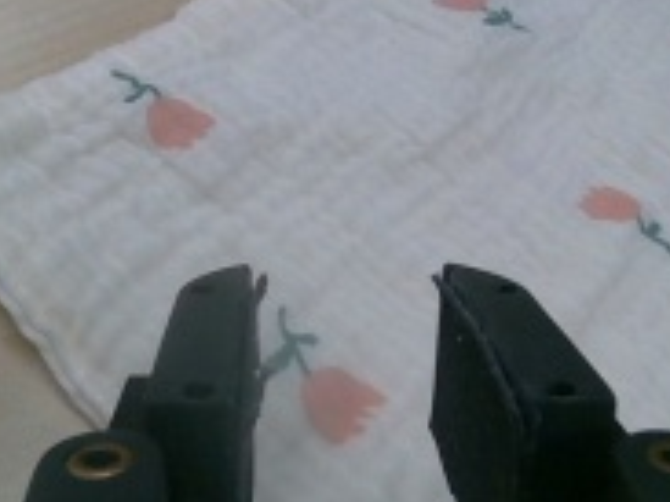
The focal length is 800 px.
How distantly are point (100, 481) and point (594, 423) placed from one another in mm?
44

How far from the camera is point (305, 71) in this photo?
0.213m

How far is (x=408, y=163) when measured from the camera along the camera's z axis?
201 millimetres

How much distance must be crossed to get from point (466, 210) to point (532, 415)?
126mm

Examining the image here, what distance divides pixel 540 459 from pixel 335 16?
181 mm

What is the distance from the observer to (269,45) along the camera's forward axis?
0.710ft

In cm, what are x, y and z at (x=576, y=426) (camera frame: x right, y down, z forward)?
(2.2, 1.6, 7.3)

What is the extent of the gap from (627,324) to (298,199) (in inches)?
3.18

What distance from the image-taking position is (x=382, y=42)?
23.0 centimetres

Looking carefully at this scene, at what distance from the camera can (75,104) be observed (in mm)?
184

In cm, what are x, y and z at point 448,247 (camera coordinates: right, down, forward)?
(2.6, -0.1, 18.7)

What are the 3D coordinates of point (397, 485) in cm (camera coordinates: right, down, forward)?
(1.1, 4.4, 14.8)

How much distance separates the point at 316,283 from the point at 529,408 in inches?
3.93

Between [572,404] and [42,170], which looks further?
[42,170]

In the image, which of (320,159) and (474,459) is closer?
(474,459)

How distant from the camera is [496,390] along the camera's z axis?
7.9 centimetres

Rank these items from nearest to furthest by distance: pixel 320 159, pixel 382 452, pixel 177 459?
pixel 177 459 → pixel 382 452 → pixel 320 159

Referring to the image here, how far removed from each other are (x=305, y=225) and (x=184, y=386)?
0.363 ft

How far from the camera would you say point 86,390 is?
142mm

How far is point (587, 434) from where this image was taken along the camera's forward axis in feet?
0.241

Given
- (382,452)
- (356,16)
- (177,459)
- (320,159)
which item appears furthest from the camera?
(356,16)

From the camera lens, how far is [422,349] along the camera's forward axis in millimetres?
167
